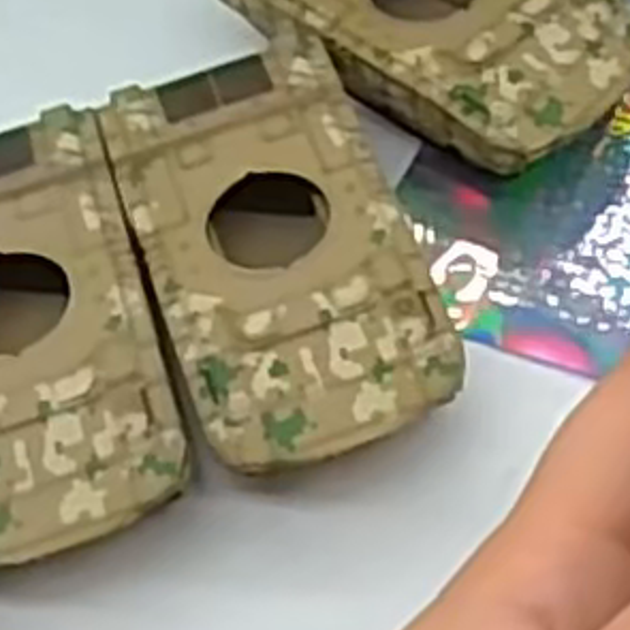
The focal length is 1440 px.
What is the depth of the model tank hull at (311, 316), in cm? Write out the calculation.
Edges: (217, 66), (353, 450)
Actual size ~ 8.3 cm
Apparent size = sqrt((353 - 217)**2 + (450 - 66)**2) = 407 px
Distance = focal length * actual size / apparent size = 1440 * 8.3 / 407 = 29.4 cm
